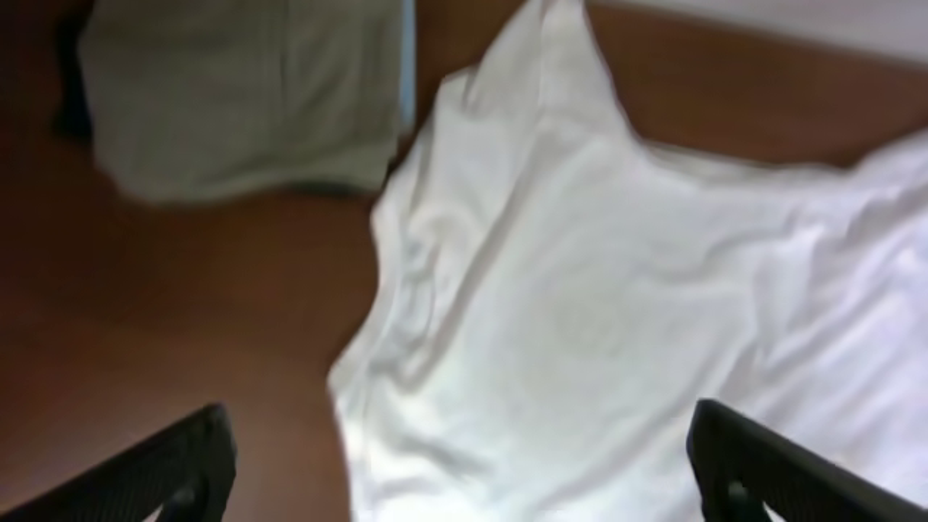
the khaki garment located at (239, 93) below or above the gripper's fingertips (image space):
Above.
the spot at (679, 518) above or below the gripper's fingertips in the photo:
Below.
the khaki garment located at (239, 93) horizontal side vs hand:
Left.
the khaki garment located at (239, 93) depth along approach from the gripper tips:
14.2 inches.
